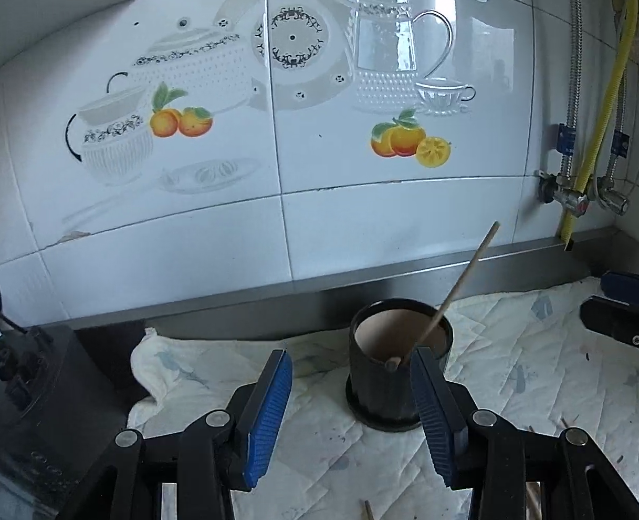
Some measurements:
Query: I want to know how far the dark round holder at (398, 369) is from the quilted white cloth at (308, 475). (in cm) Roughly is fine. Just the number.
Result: 15
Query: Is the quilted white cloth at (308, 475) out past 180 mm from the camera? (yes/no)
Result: yes
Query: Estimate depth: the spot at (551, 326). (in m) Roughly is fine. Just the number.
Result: 0.40
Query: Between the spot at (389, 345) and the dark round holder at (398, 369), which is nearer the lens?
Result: dark round holder at (398, 369)
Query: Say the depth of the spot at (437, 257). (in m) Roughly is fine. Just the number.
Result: 0.41
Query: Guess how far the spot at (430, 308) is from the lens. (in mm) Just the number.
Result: 335
